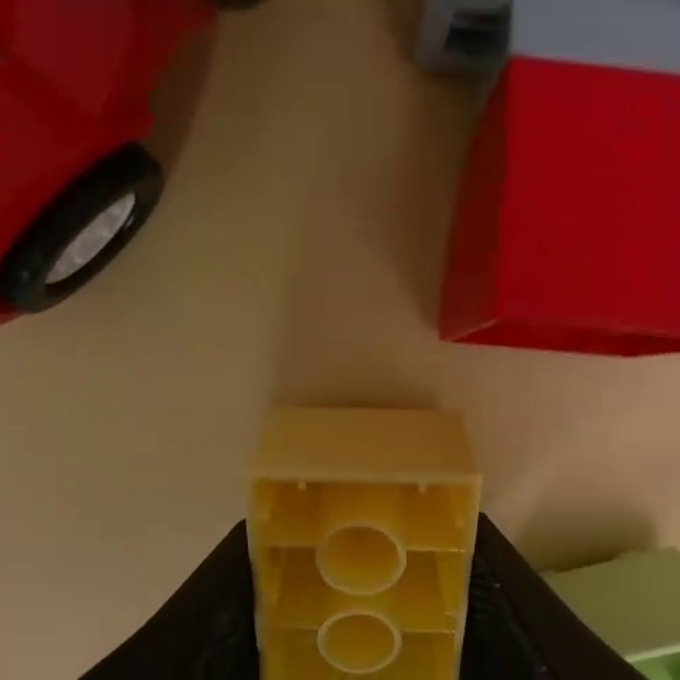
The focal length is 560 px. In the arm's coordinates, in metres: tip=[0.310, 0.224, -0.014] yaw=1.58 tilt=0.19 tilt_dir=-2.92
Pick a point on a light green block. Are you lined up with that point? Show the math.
Light green block: at (648, 611)
Where the gripper would land: (365, 545)
Error right in the image ~ 0.047 m
Error up in the image ~ -0.007 m
Image right, in the arm's axes = (cos(yaw), sin(yaw)) = (cos(1.58), sin(1.58)) = (-0.009, 1.000)
Image up, in the arm's axes = (-sin(yaw), cos(yaw)) = (-1.000, -0.009)
Move = error right * image right + error up * image up = 0.047 * (-0.009, 1.000) + (-0.007) * (-1.000, -0.009) = (0.007, 0.047) m
Target = tip + move = (0.310, 0.224) + (0.007, 0.047) = (0.317, 0.271) m
Length of the move = sqrt(0.007**2 + 0.047**2) = 0.048 m
Lined up (within 0.02 m)? 0.048 >= 0.02, so no
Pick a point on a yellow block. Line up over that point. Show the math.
Yellow block: at (364, 446)
Where the gripper would land: (365, 545)
Error right in the image ~ 0.001 m
Error up in the image ~ 0.023 m
Image right, in the arm's axes = (cos(yaw), sin(yaw)) = (cos(1.58), sin(1.58)) = (-0.009, 1.000)
Image up, in the arm's axes = (-sin(yaw), cos(yaw)) = (-1.000, -0.009)
Move = error right * image right + error up * image up = 0.001 * (-0.009, 1.000) + 0.023 * (-1.000, -0.009) = (-0.023, 0.001) m
Target = tip + move = (0.310, 0.224) + (-0.023, 0.001) = (0.287, 0.225) m
Length of the move = sqrt((-0.023)**2 + 0.001**2) = 0.023 m
Already lined up (within 0.02 m)? 0.023 >= 0.02, so no
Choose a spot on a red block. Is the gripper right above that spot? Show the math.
Red block: at (633, 206)
Where the gripper would land: (365, 545)
Error right in the image ~ 0.032 m
Error up in the image ~ 0.057 m
Image right, in the arm's axes = (cos(yaw), sin(yaw)) = (cos(1.58), sin(1.58)) = (-0.009, 1.000)
Image up, in the arm's axes = (-sin(yaw), cos(yaw)) = (-1.000, -0.009)
Move = error right * image right + error up * image up = 0.032 * (-0.009, 1.000) + 0.057 * (-1.000, -0.009) = (-0.057, 0.031) m
Target = tip + move = (0.310, 0.224) + (-0.057, 0.031) = (0.253, 0.255) m
Length of the move = sqrt((-0.057)**2 + 0.031**2) = 0.065 m
Lined up (within 0.02 m)? 0.065 >= 0.02, so no
